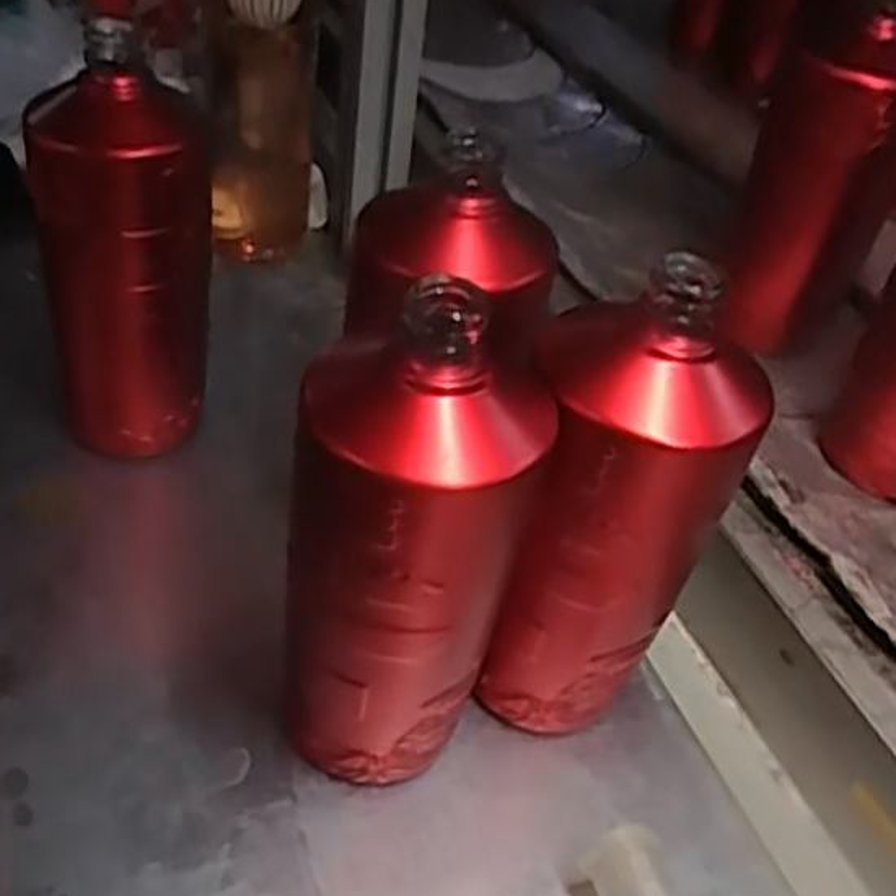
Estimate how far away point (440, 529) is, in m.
0.325
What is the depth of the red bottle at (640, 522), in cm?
37.7
